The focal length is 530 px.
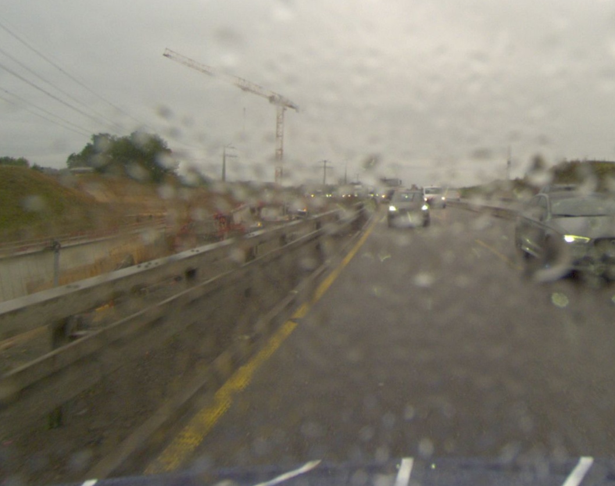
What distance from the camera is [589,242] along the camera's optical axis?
826 centimetres

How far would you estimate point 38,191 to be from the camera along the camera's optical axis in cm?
7933

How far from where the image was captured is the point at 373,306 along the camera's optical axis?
25.3 ft

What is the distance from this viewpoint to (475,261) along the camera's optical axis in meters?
11.3

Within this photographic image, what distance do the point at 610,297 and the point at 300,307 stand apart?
14.9 feet

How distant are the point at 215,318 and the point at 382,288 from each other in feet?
13.4

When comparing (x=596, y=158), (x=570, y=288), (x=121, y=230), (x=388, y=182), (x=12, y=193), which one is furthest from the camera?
(x=121, y=230)

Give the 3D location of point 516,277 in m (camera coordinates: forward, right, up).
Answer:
(9.12, 3.89, -0.63)

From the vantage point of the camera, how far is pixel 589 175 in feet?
162

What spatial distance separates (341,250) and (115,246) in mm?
68217

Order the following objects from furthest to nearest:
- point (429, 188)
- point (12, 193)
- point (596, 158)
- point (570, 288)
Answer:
1. point (12, 193)
2. point (596, 158)
3. point (429, 188)
4. point (570, 288)

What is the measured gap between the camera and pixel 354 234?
62.0ft

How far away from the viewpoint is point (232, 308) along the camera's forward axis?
19.6 ft

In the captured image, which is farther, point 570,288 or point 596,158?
point 596,158

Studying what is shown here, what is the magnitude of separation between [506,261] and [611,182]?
133ft

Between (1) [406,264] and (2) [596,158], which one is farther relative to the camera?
(2) [596,158]

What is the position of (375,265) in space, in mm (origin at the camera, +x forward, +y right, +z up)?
(11514, 1651, -490)

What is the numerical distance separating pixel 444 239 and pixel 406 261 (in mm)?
5007

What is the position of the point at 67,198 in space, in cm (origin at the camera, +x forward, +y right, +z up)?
(8232, -3196, 664)

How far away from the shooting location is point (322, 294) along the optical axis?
876cm

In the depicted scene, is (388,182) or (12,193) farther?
(12,193)

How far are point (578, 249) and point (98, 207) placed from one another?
282ft

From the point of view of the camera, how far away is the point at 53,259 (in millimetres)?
64963
